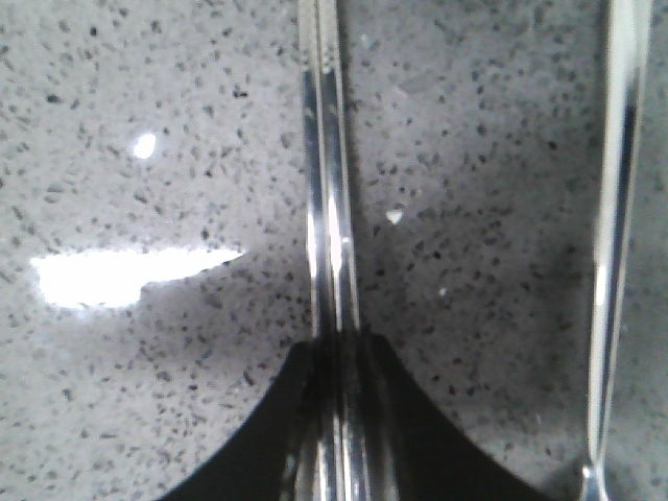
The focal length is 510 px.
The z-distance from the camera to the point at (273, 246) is 12.0 centimeters.
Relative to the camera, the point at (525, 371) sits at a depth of 12.6 centimeters.
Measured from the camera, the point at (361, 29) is 11.0 centimeters away.
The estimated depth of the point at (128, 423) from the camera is 12.9 centimeters.
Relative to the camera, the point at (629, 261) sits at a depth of 12.1 centimeters.
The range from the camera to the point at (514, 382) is 12.7 centimeters.
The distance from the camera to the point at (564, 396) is 12.8 centimeters.
